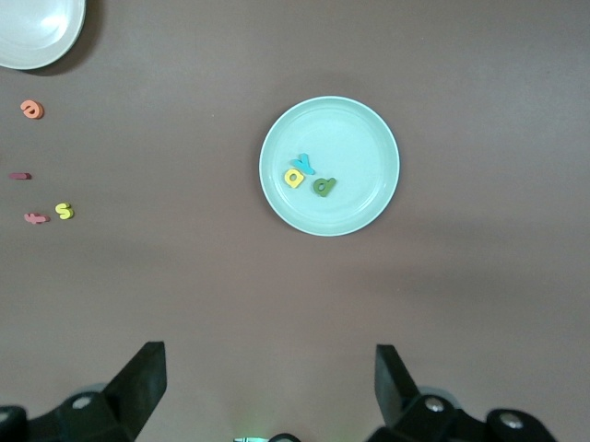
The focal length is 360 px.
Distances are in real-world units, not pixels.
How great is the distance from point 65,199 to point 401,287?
55.2cm

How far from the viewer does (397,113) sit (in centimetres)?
50.8

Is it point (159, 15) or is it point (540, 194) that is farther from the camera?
point (540, 194)

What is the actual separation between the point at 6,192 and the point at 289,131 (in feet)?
1.502

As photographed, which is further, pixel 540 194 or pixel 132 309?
pixel 132 309

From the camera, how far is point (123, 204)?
55.7cm

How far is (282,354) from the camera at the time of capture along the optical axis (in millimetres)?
615

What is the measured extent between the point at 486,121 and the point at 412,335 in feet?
1.166

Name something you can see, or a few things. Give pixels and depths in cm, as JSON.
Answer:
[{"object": "green plate", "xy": [359, 133], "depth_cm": 51.0}]

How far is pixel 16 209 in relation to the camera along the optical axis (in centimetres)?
56.5

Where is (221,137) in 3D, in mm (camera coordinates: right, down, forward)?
(-112, -125, 526)

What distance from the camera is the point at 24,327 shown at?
61.8cm

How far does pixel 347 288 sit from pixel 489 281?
8.98 inches

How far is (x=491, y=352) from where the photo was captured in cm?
59.8

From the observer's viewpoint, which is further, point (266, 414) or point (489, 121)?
point (266, 414)

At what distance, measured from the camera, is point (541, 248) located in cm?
55.0

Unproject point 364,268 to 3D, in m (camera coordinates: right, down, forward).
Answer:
(0.107, 0.073, 0.569)

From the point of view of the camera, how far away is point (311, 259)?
56.9cm
